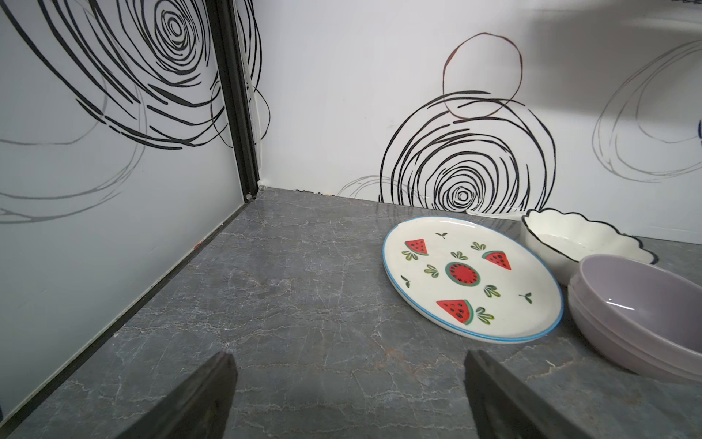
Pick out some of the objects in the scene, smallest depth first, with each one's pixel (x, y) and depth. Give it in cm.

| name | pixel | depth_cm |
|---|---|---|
| watermelon print plate | [470, 280] | 30.4 |
| white scalloped bowl | [561, 240] | 38.0 |

